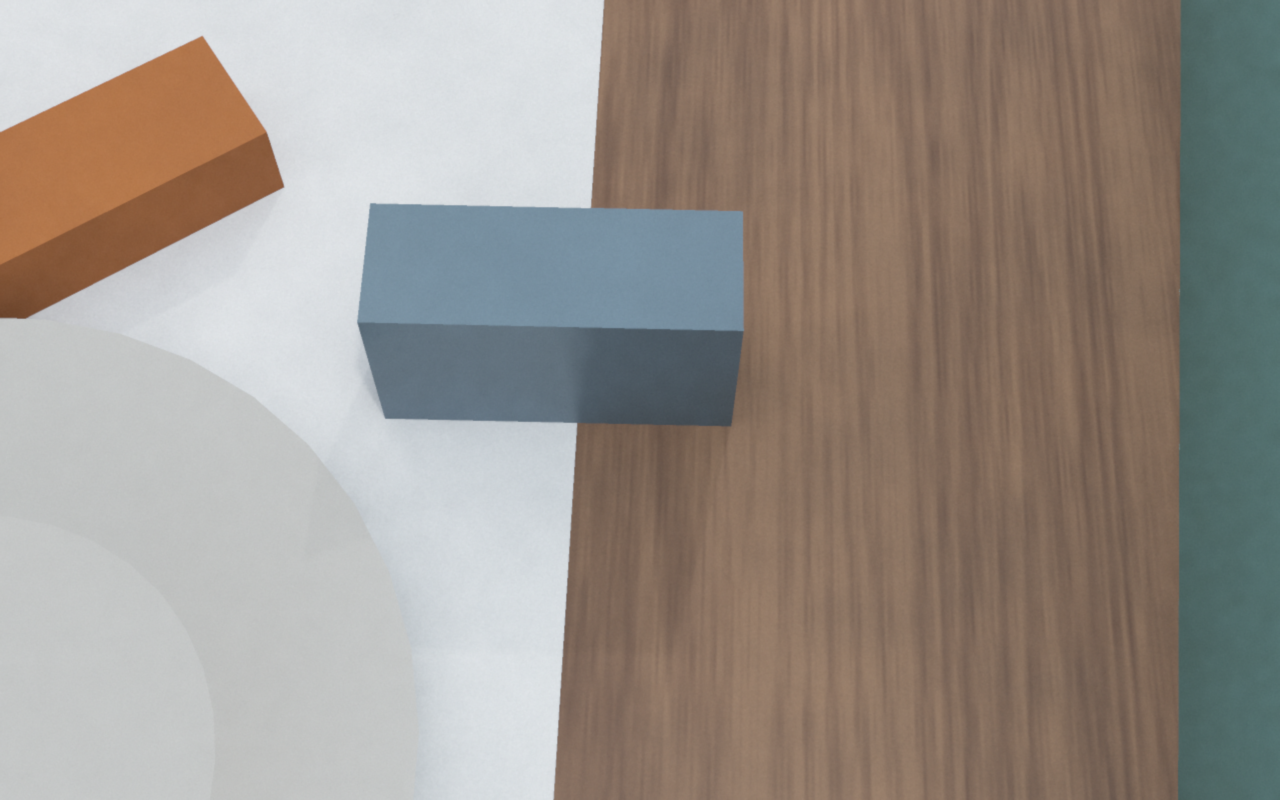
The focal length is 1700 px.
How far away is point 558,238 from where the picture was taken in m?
0.392

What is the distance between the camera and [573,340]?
15.25 inches

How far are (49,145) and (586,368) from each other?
0.502ft

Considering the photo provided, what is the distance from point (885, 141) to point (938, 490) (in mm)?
104

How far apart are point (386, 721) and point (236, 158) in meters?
0.154

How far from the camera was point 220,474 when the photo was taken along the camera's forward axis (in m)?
0.405

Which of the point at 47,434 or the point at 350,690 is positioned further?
the point at 47,434

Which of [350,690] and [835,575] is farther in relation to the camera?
[835,575]

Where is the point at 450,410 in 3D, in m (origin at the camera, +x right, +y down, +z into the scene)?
(-0.047, 0.003, 0.421)

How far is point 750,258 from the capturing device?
44.8cm

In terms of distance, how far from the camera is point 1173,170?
462 mm

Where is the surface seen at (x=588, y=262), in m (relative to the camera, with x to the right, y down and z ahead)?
(-0.012, -0.032, 0.389)

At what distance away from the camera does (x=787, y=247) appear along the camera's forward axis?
45.0cm

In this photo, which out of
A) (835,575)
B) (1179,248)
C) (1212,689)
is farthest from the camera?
(1179,248)

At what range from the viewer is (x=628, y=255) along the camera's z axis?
0.390 meters

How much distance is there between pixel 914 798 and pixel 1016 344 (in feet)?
0.401

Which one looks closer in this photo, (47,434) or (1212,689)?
(1212,689)

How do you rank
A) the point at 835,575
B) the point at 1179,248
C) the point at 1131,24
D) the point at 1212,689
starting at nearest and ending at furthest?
the point at 1212,689 → the point at 835,575 → the point at 1179,248 → the point at 1131,24

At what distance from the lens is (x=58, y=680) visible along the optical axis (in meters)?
0.392

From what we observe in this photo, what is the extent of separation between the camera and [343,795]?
0.370 m

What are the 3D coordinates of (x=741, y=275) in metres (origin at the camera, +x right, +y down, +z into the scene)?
(0.023, -0.028, 0.388)

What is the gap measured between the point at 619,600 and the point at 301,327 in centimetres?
11.1
